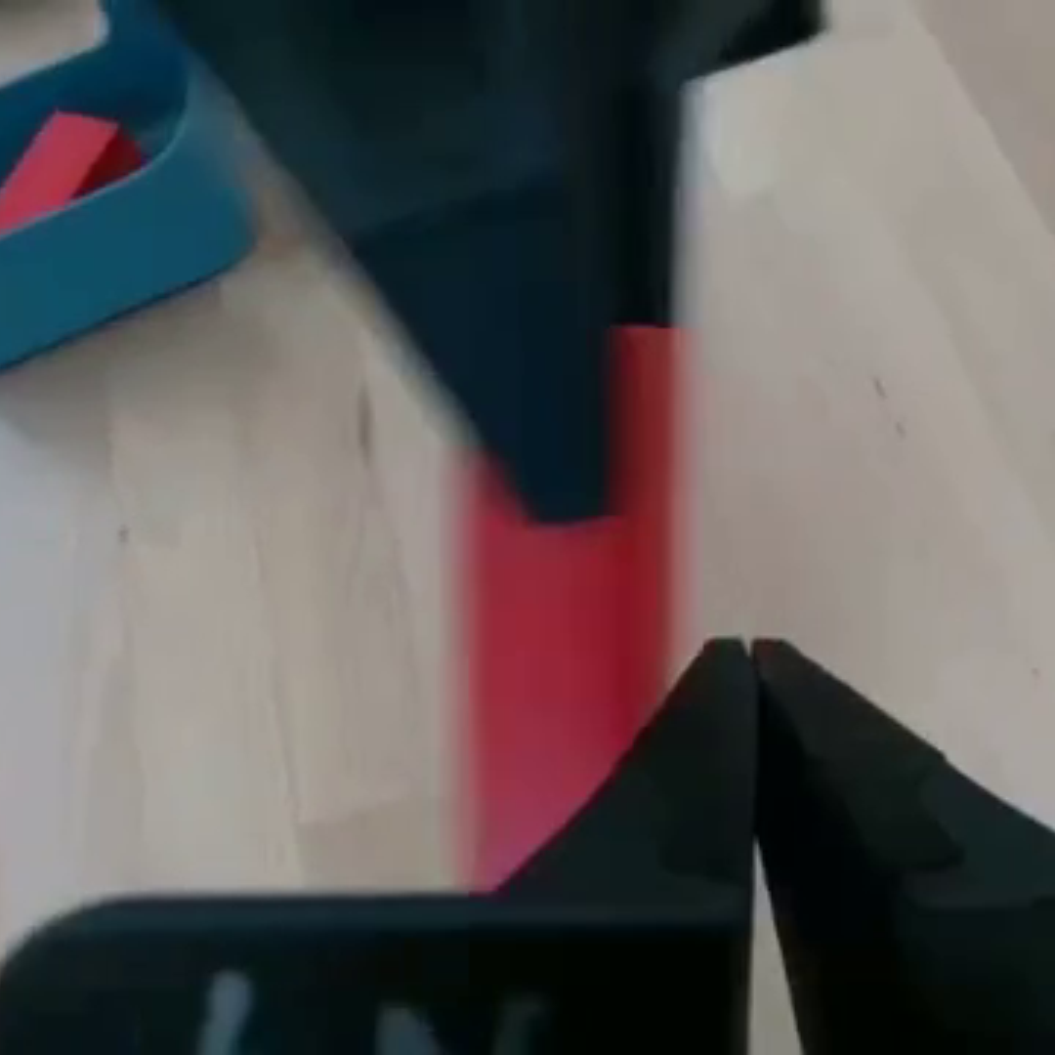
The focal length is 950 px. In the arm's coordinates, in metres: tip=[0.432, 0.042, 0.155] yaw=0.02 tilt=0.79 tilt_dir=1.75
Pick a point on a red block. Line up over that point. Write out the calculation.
Red block: at (80, 156)
Where the gripper would land: (783, 835)
Offset right in the image: about -0.235 m
Offset up in the image: about 0.227 m
Image right, in the arm's axes = (cos(yaw), sin(yaw)) = (cos(0.02), sin(0.02)) = (1.000, 0.020)
Image up, in the arm's axes = (-sin(yaw), cos(yaw)) = (-0.020, 1.000)
Move = offset right * image right + offset up * image up = -0.235 * (1.000, 0.020) + 0.227 * (-0.020, 1.000) = (-0.240, 0.222) m
New position = tip + move = (0.432, 0.042) + (-0.240, 0.222) = (0.192, 0.264) m
Length of the move = sqrt((-0.240)^2 + 0.222^2) = 0.327 m
Lined up before the move (within 0.02 m)? 0.327 >= 0.02, so no
